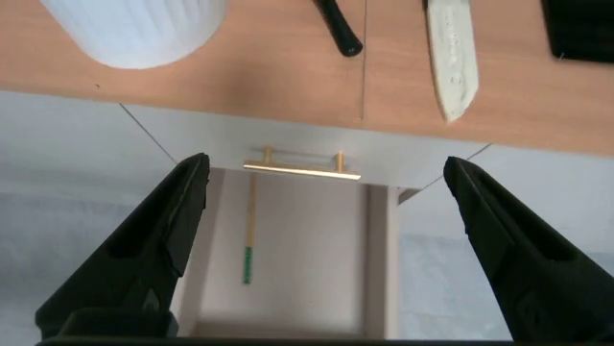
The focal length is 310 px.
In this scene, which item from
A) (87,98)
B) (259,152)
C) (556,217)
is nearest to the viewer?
(87,98)

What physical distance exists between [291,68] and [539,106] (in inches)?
9.67

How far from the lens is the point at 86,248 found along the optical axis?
3.152 feet

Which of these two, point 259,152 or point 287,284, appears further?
point 287,284

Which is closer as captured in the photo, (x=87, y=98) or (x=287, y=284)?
(x=87, y=98)

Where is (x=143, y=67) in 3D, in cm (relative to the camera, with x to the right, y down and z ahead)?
(-14.3, -9.1, 27.6)

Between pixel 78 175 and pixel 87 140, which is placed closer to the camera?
pixel 87 140

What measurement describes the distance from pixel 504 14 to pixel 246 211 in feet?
1.751

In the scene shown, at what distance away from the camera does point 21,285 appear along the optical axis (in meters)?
0.921

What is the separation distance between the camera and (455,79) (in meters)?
0.297

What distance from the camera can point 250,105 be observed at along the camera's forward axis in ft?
0.928

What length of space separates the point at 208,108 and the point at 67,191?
28.46 inches

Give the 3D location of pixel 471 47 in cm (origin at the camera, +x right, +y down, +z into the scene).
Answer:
(16.8, -12.5, 31.6)

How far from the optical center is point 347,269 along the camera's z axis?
0.645 metres

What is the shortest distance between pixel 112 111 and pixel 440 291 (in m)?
0.999

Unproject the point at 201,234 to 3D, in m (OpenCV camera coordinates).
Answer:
(-0.201, 0.123, 0.606)

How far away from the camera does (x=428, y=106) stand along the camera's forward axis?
29.4 cm

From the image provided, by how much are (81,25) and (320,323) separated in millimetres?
599

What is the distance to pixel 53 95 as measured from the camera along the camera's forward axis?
0.280 meters

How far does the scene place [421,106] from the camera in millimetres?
294

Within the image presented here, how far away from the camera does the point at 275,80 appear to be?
0.292 meters

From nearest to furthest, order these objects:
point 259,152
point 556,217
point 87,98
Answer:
point 87,98 → point 259,152 → point 556,217

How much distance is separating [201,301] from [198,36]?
514 mm
